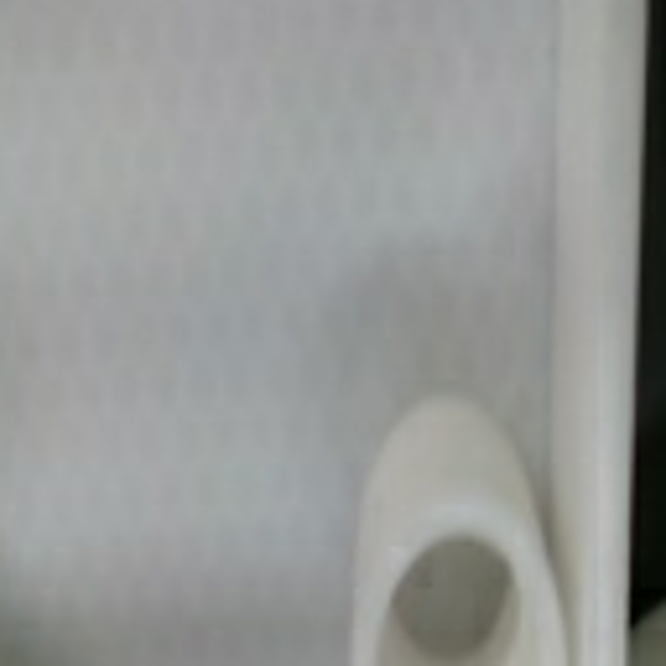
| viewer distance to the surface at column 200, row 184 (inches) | 5.8 |
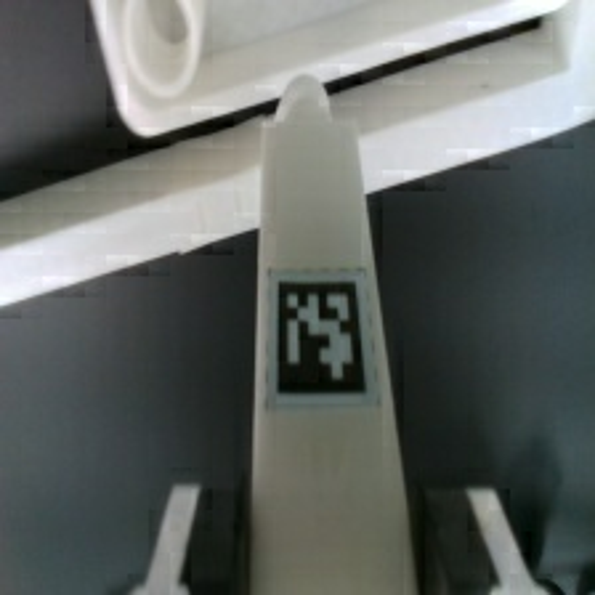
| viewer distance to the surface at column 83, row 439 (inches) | 12.7 |
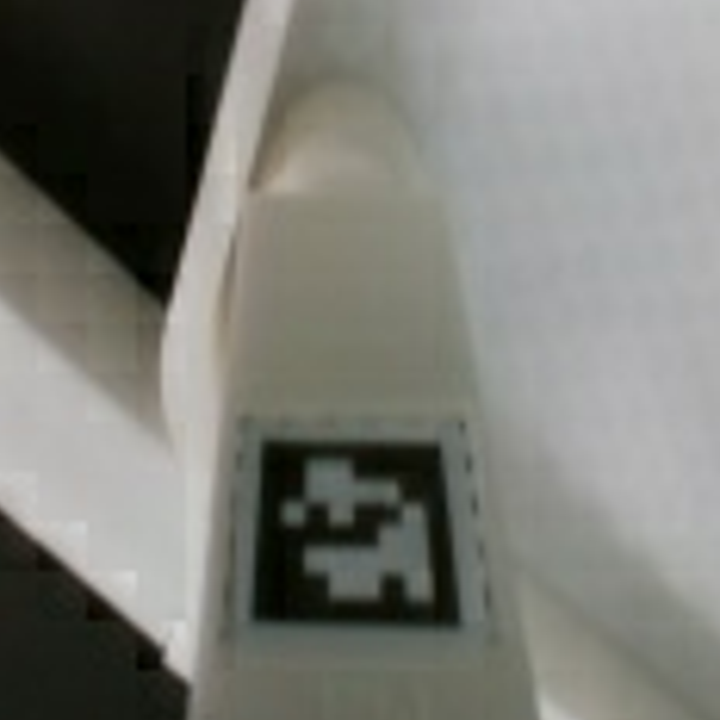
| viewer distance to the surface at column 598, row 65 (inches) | 6.8 |
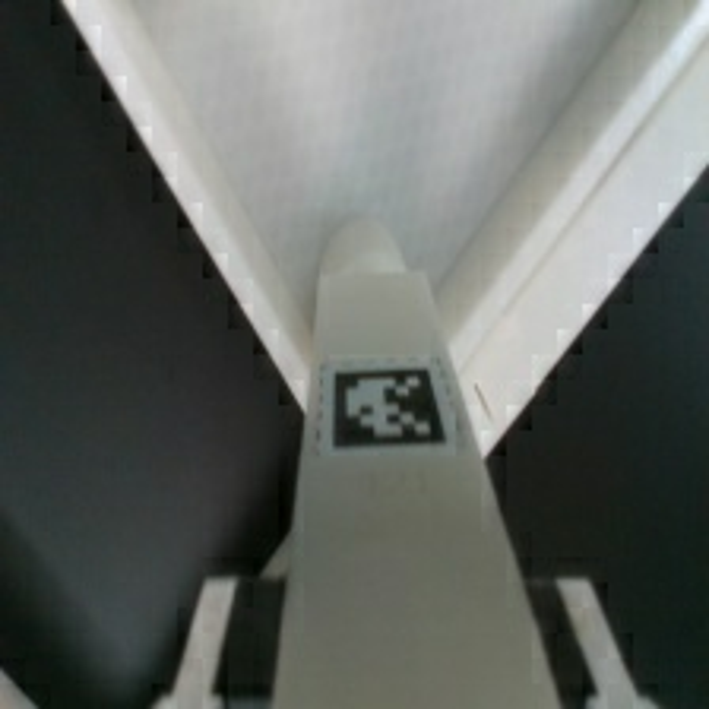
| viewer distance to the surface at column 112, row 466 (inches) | 7.6 |
